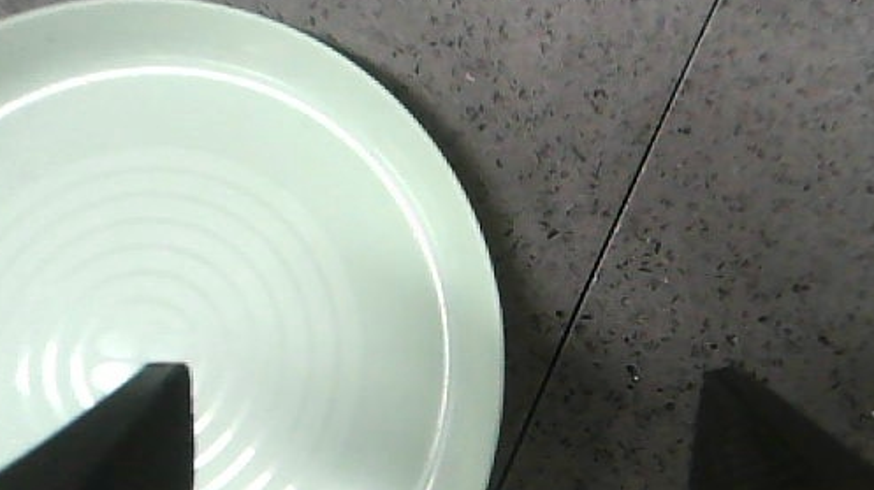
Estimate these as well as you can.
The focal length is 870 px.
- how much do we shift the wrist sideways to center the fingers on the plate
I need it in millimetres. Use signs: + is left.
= 83
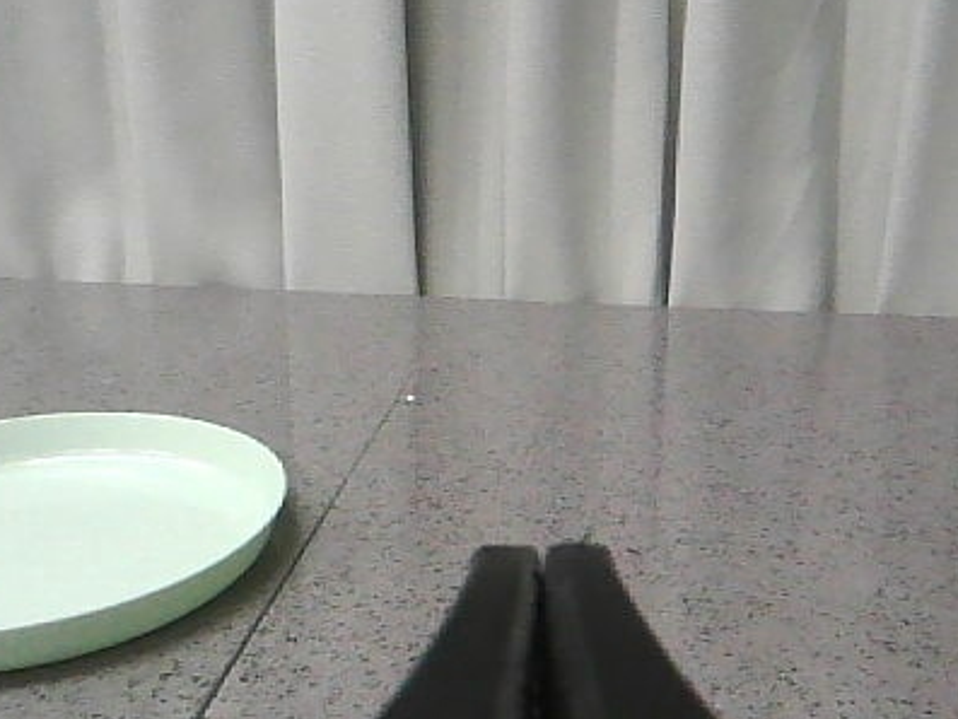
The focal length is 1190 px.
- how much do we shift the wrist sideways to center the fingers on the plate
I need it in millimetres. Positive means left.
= 190
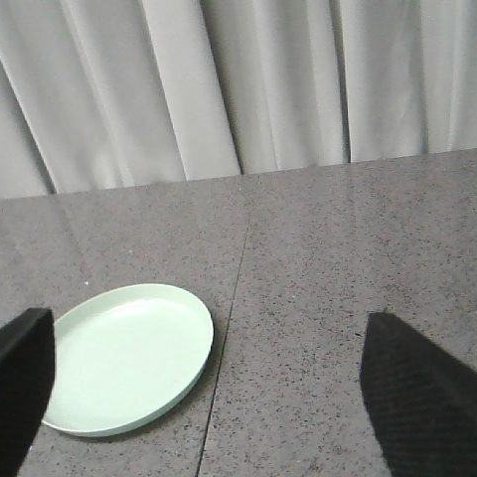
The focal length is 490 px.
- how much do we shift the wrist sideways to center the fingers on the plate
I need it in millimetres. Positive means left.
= 74
